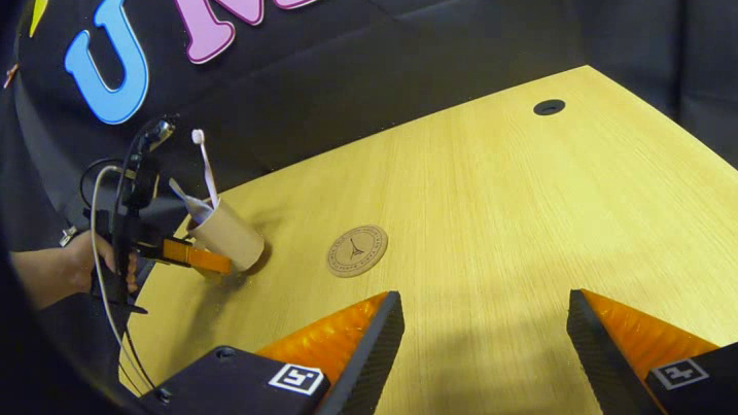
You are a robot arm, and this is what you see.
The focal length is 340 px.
### Looking at this photo, would you say the cup at (230, 235) is nearer to the camera than the spot at (475, 324)? True or false?
False

### how far away is the desktop at (530, 217) from the camera in this shot
[metres]
0.308 m

### Which one is more distant from the lens: the spot at (245, 214) or the coaster at (355, 250)?
The spot at (245, 214)

### what is distance between the coaster at (355, 250) and the cup at (230, 235)
[metres]
0.187 m

### How far is the spot at (431, 385) from me, looking through this camera (metres)?
0.229 m

### How far do you reckon the spot at (326, 27) is from the desktop at (530, 217) (metres)?
0.468 m

